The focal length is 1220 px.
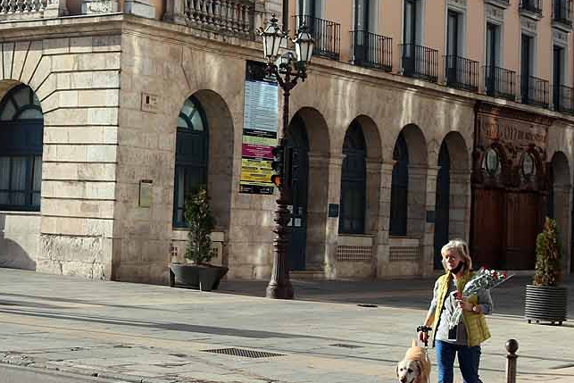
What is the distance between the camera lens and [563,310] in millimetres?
23126

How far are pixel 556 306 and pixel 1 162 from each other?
522 inches

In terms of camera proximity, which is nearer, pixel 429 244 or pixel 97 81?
pixel 97 81

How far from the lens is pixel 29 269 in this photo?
27572mm

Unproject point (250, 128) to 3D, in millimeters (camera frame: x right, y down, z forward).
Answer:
(-888, -1535, 29786)

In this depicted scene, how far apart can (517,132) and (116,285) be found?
21348mm

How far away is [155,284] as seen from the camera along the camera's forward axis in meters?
27.0

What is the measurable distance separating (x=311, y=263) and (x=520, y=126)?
12.9 m

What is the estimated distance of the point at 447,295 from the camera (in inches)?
436

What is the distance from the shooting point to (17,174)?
1122 inches

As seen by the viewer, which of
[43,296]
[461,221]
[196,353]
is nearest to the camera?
[196,353]

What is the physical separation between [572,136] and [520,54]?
4608 millimetres

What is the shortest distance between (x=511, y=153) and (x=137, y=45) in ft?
64.2

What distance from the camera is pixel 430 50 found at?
3819 cm

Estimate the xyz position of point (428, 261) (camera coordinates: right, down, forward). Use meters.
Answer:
(4.21, 2.09, 38.19)

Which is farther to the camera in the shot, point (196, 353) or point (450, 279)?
point (196, 353)

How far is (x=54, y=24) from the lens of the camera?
2678 cm

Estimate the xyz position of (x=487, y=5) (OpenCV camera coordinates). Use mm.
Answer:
(6661, -6233, 41940)

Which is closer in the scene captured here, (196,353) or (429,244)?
(196,353)

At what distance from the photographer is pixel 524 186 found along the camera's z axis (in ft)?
144

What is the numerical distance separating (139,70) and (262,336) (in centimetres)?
1015

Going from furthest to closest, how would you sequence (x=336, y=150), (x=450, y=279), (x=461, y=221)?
(x=461, y=221) > (x=336, y=150) > (x=450, y=279)

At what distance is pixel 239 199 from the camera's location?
29.5 metres
